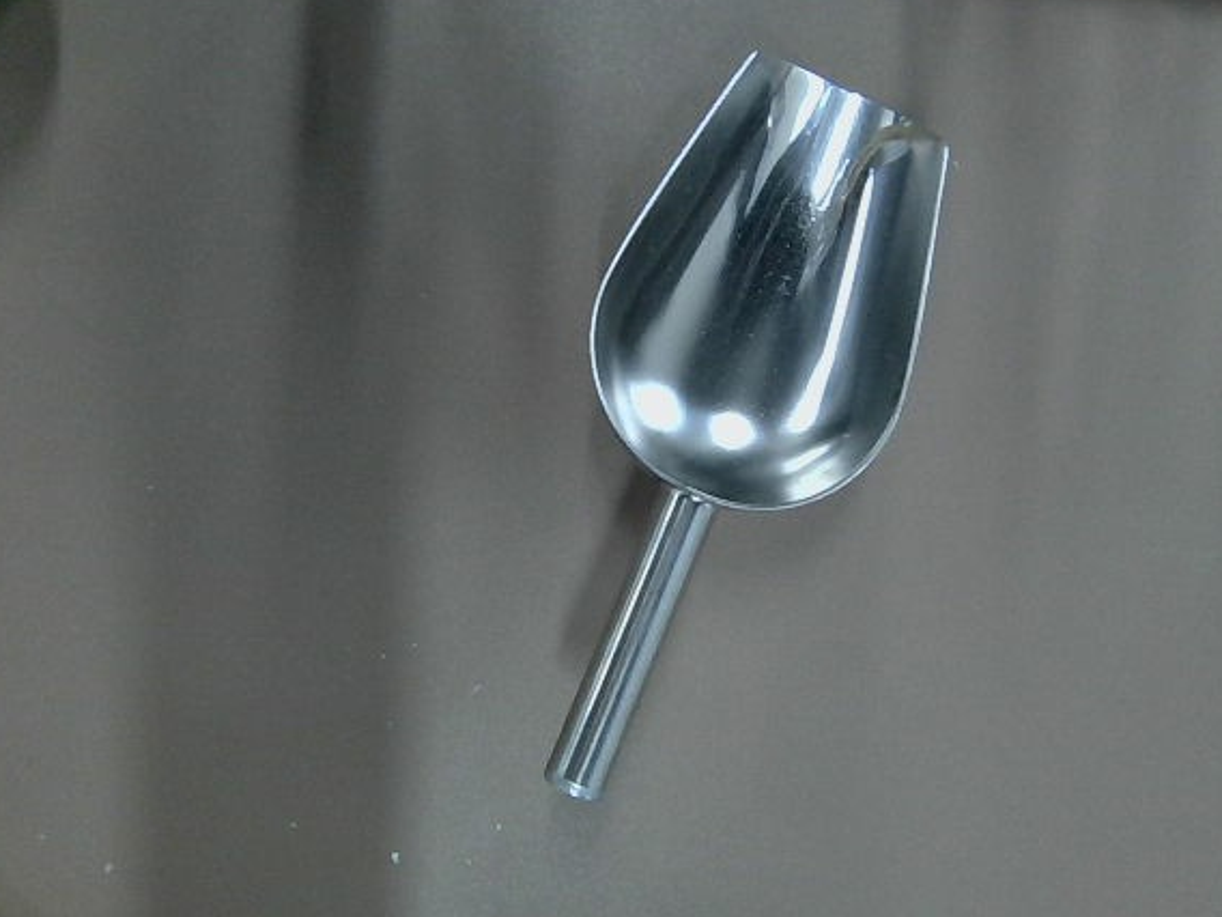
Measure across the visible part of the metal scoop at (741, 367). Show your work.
Real span ≈ 23.2 cm
Edge pixels: (554, 785), (863, 98)
Span in the image = √((863 - 554)² + (785 - 98)²) = 753 px
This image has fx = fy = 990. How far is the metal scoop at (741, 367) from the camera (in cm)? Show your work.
Distance = focal length · real span / span in the image = 990 · 23.2 / 753 = 30.5 cm
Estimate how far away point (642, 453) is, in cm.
28.6
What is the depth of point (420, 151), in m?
0.323
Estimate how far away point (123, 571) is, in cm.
33.0
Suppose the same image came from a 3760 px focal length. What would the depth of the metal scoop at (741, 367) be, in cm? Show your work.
Distance = focal length · real span / span in the image = 3760 · 23.2 / 753 = 115.8 cm
